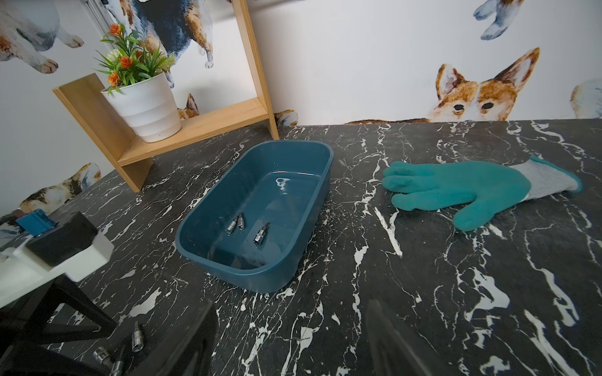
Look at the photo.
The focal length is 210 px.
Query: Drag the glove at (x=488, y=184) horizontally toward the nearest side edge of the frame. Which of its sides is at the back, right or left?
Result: Left.
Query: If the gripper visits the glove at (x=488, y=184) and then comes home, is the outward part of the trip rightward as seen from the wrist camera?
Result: Yes.
